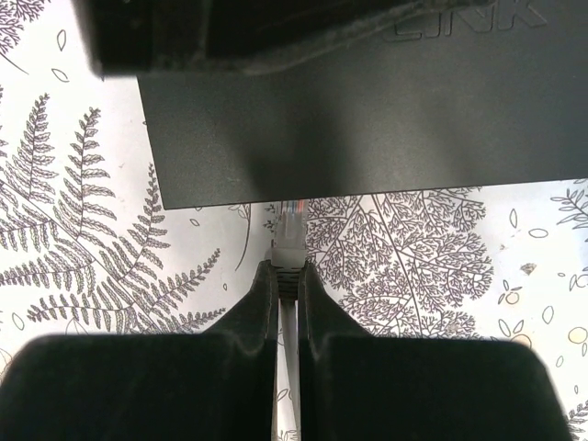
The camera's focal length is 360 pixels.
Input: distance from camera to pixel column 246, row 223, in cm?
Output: 14.7 cm.
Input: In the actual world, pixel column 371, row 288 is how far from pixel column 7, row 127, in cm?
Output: 16.0 cm.
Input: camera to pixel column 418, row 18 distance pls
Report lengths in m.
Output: 0.097 m.
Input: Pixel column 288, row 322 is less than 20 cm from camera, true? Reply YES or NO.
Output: YES.
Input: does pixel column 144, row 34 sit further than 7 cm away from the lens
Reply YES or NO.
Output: NO.
